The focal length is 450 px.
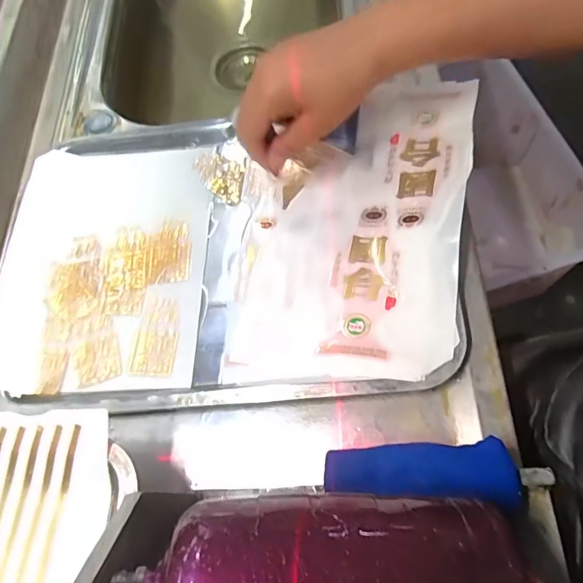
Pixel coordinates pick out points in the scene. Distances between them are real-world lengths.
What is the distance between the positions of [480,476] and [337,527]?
0.347 feet

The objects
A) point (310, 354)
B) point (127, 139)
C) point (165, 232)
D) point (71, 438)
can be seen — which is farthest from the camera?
point (127, 139)

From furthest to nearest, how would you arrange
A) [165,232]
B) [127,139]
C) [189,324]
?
[127,139]
[165,232]
[189,324]

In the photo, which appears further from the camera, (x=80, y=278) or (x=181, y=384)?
(x=80, y=278)

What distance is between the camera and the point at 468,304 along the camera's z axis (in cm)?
35.3

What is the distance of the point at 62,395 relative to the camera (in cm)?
37.4

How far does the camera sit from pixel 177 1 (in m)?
0.705

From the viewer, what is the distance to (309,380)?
0.336 meters

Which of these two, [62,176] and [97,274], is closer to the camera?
[97,274]

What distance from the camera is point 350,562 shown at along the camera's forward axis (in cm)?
19.0

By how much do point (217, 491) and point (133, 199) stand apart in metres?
0.283

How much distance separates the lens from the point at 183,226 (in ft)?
1.416

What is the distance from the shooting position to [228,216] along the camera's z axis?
42.7cm

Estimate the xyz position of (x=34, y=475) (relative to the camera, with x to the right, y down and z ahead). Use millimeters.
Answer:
(-164, 118, 291)

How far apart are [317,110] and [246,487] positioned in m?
0.281

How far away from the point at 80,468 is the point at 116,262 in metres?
0.194

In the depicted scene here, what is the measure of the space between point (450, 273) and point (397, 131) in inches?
5.88

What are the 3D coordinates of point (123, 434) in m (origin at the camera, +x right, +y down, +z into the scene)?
(-0.130, 0.111, 0.351)

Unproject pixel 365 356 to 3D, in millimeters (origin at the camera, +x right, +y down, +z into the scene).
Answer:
(56, 49, 336)

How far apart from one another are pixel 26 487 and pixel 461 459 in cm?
27.6

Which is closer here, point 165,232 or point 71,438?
point 71,438

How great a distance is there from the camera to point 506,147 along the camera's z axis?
1.042 meters

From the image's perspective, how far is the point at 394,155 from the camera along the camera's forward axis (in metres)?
0.404
